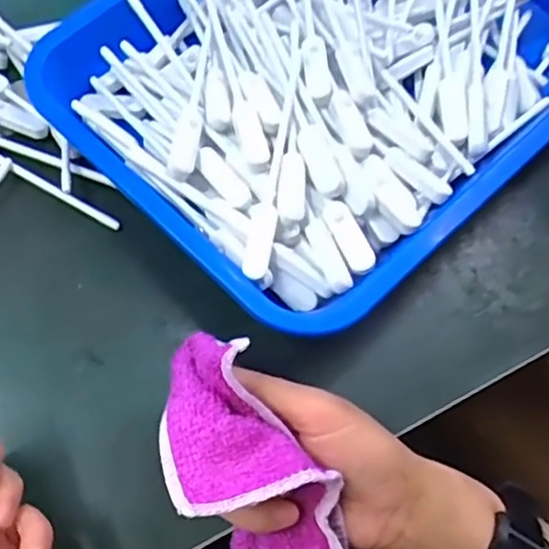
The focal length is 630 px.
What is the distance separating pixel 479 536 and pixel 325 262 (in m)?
0.165

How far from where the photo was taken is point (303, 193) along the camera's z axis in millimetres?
383

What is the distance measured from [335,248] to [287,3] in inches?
7.17

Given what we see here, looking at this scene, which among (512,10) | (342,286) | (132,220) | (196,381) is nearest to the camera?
(196,381)

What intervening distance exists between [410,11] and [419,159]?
12.7 centimetres

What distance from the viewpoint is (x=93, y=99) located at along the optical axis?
425 millimetres

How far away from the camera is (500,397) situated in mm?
802

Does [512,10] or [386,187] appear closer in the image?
[386,187]

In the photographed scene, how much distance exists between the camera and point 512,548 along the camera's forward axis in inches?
12.81

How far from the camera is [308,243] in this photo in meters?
0.382

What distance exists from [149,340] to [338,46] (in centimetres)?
21.9

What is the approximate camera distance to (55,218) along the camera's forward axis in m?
0.399

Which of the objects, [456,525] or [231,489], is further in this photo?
[456,525]

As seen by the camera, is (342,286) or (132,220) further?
(132,220)

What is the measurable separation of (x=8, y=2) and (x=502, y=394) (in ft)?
2.177

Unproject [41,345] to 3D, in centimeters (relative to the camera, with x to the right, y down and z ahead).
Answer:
(-14.3, 4.3, 36.4)

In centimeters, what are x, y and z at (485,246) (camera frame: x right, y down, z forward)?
(12.8, -1.4, 43.6)

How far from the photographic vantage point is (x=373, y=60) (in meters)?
0.435

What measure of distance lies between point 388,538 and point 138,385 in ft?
0.524

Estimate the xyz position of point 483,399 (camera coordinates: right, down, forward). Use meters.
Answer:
(0.251, 0.160, 0.827)

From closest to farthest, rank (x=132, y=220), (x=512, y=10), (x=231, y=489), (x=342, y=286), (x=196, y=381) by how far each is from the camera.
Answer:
(x=231, y=489) < (x=196, y=381) < (x=342, y=286) < (x=132, y=220) < (x=512, y=10)

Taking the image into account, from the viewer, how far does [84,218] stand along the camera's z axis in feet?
1.316

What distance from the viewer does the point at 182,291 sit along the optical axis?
0.386 meters
